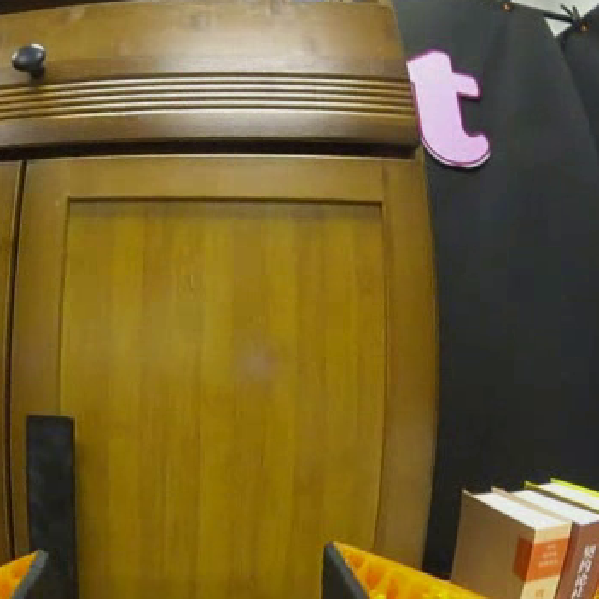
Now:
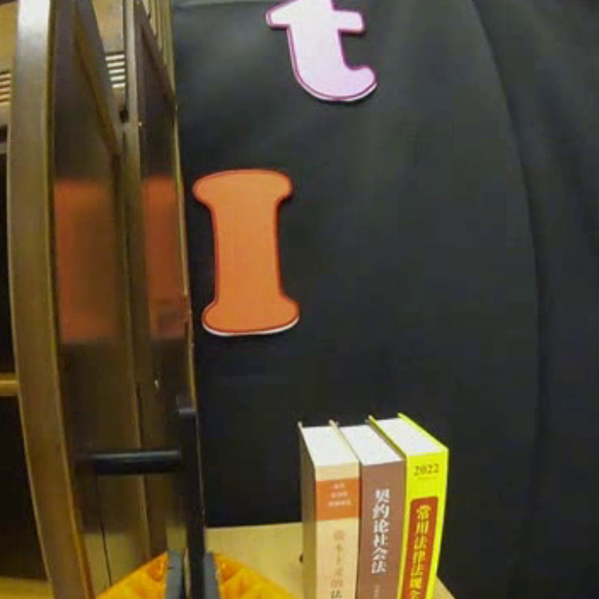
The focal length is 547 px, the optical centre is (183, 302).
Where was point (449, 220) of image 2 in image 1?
[555, 290]
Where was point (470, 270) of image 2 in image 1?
[571, 339]
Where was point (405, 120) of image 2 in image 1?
[515, 190]
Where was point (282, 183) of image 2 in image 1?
hidden
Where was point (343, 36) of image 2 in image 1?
[461, 100]
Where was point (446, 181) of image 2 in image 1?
[553, 251]
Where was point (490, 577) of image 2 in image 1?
out of view
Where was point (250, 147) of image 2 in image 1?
hidden
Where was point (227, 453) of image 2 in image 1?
hidden
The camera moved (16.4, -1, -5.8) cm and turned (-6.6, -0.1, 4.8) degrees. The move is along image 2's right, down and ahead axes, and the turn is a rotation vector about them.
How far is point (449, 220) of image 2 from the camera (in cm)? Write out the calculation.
In image 1: (555, 290)
Lens distortion: too large to triangulate
Depth: about 75.3 cm
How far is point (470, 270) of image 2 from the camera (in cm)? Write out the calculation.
In image 1: (571, 339)
Lens distortion: too large to triangulate
Depth: about 74.4 cm
